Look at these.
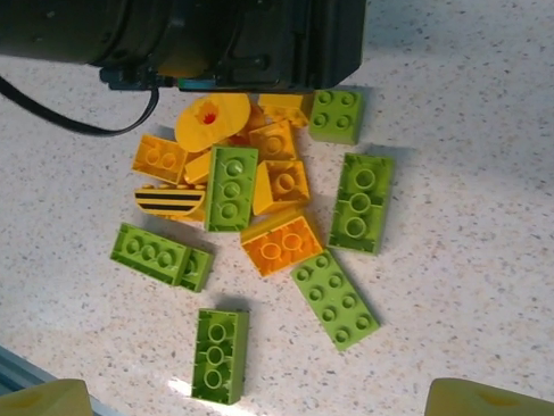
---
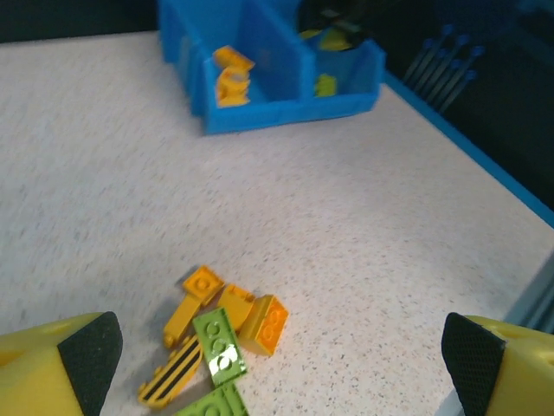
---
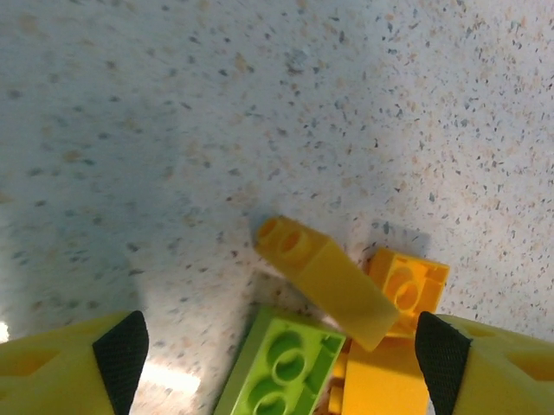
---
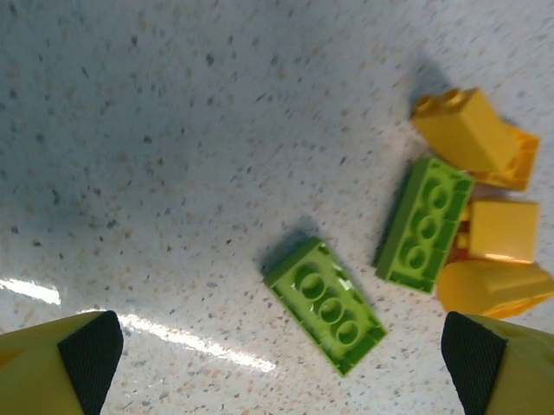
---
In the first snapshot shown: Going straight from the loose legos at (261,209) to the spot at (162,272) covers 0.091 m.
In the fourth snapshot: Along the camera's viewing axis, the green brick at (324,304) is 0.157 m out.
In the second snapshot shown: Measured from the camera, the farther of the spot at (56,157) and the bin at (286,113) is the bin at (286,113).
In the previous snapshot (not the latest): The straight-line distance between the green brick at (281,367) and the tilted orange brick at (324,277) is 0.048 m.
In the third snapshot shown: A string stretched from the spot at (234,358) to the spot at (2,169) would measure 0.089 m.
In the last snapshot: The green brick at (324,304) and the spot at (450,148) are 0.097 m apart.
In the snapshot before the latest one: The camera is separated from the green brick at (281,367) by 0.118 m.
